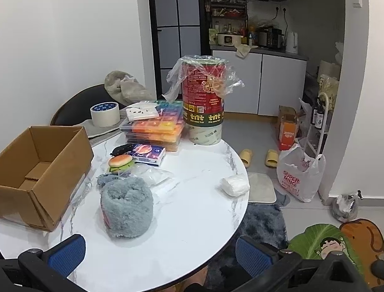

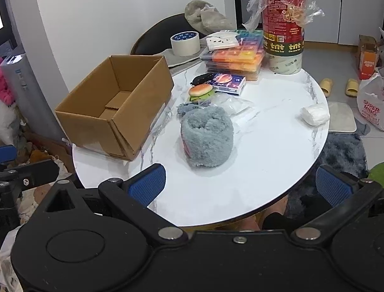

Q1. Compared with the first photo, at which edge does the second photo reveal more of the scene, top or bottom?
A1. Bottom

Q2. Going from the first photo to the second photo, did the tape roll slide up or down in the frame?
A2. Up

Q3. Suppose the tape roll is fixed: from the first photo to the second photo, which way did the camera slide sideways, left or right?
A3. Left

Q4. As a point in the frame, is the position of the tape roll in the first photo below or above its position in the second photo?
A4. Below

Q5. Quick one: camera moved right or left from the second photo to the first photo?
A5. Right

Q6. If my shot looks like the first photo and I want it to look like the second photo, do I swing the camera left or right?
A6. Left

